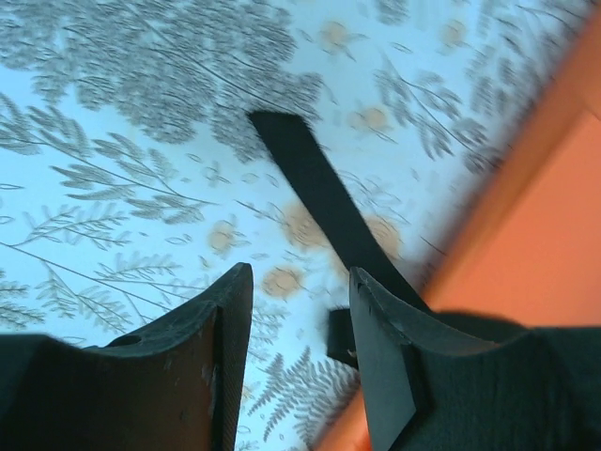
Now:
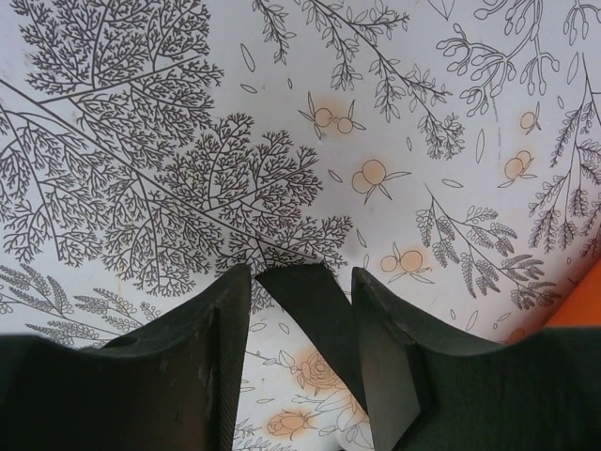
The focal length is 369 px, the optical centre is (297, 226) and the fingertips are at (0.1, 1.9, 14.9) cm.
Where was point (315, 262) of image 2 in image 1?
[295, 114]
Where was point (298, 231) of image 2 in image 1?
[279, 85]
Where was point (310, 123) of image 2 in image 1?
out of view
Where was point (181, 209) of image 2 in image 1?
[182, 60]
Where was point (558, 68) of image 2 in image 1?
out of view
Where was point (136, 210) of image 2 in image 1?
[145, 59]
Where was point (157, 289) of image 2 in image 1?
[161, 136]
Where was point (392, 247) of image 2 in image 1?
[358, 105]
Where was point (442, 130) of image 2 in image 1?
out of view
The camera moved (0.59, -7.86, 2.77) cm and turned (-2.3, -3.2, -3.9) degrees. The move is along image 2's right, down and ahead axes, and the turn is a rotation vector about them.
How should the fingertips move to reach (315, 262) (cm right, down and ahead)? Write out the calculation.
Same point in image 1: (295, 114)
Lens distortion: small
Corrected for the turn = (295, 114) rotated by (2.3, 3.2, 3.9) degrees = (324, 98)
Disparity in y = 98 − 262 = -164 px
Pixels from centre = 98 − 226 = -128 px
Depth = (focal length × move down − pixels from centre × move ahead) / disparity = (369 × (-7.86) − (-128) × 2.77) / (-164) = (-2900.34 − (-354.56)) / (-164) = -2545.78 / (-164) = 15.5 cm
Right of the camera = (x − centre x) × depth / focal length = (315 − 297) × 15.5 / 369 = 0.8 cm
Down from the camera = (y − centre y) × depth / focal length = (262 − 226) × 15.5 / 369 = 1.5 cm
Offset = (right, down, depth) − fingertips = (0.8, 1.5, 15.5) − (0.1, 1.9, 14.9) = (0.7, -0.4, 0.6) cm
Between the fingers? maybe
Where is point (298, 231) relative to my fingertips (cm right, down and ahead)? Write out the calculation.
Same point in image 1: (279, 85)
Lens distortion: small
Corrected for the turn = (279, 85) rotated by (2.3, 3.2, 3.9) degrees = (310, 68)
Disparity in y = 68 − 231 = -163 px
Pixels from centre = 68 − 226 = -158 px
Depth = (focal length × move down − pixels from centre × move ahead) / disparity = (369 × (-7.86) − (-158) × 2.77) / (-163) = (-2900.34 − (-437.66)) / (-163) = -2462.68 / (-163) = 15.1 cm
Right of the camera = (x − centre x) × depth / focal length = (298 − 297) × 15.1 / 369 = 0.0 cm
Down from the camera = (y − centre y) × depth / focal length = (231 − 226) × 15.1 / 369 = 0.2 cm
Offset = (right, down, depth) − fingertips = (0.0, 0.2, 15.1) − (0.1, 1.9, 14.9) = (-0.1, -1.7, 0.2) cm
Between the fingers? maybe
